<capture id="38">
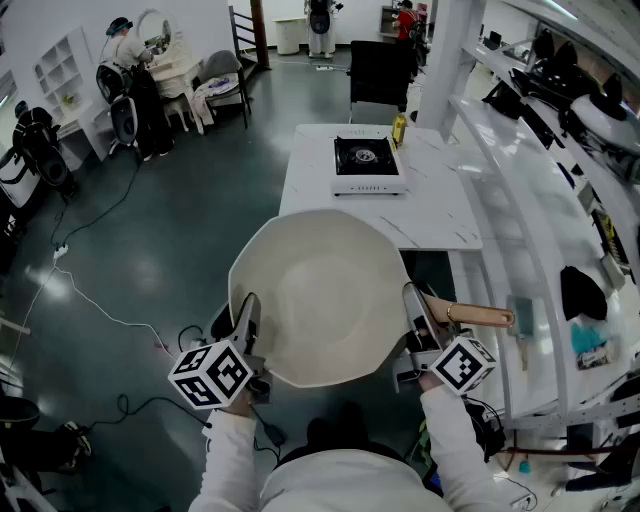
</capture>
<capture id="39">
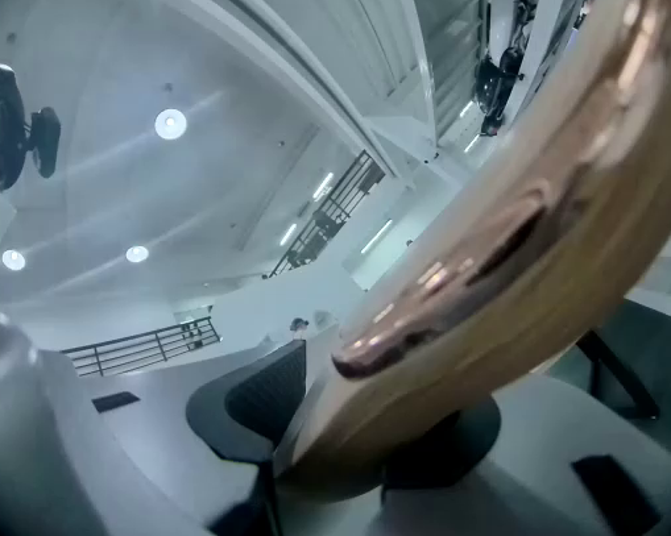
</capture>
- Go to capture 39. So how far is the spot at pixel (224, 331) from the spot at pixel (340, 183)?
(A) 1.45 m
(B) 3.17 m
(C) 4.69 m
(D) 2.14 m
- (C)
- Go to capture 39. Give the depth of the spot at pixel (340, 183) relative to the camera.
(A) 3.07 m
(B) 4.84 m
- (B)
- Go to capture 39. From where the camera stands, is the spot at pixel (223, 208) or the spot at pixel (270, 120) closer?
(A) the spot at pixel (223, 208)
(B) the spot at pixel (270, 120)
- (B)
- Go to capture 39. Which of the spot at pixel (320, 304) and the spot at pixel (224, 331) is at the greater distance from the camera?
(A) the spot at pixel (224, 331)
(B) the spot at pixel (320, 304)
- (A)
